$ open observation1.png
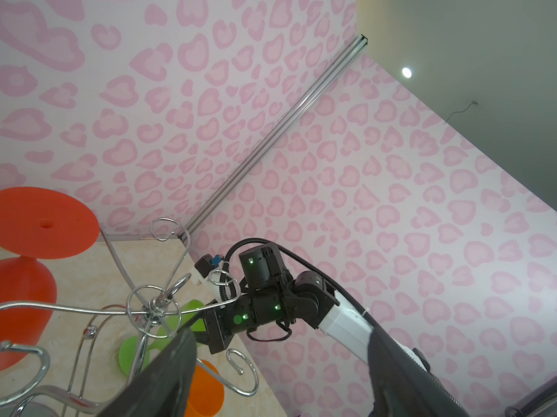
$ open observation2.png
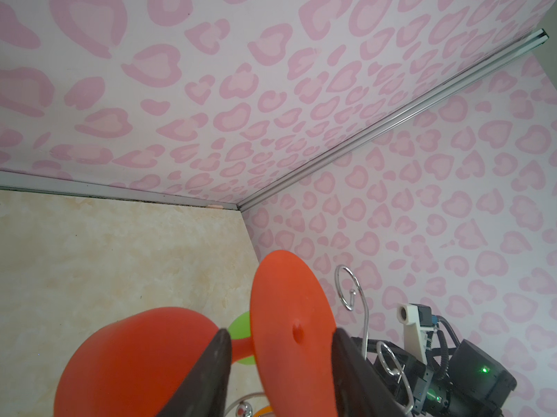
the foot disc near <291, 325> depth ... 10.3 cm
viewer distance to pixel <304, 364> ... 9.9 cm
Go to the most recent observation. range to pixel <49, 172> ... 35.3 cm
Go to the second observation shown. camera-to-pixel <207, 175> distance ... 58.1 cm
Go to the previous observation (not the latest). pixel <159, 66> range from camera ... 46.3 cm
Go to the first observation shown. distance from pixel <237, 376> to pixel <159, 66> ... 76.0 cm
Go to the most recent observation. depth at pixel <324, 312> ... 13.3 cm
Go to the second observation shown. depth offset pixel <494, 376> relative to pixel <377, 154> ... -39.0 cm
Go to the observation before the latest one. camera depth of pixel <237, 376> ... 67.6 cm
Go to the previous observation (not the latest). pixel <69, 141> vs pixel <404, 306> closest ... Pixel <69, 141>
